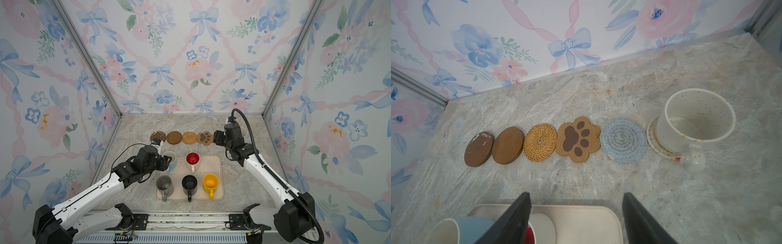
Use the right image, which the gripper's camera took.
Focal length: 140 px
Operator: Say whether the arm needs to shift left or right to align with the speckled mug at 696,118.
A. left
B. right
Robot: B
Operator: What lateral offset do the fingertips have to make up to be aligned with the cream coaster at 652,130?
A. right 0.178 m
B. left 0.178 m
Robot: A
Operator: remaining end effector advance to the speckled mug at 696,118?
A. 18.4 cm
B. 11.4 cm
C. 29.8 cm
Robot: A
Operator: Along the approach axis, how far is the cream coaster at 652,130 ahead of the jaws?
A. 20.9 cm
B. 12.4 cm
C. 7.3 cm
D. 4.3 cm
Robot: A
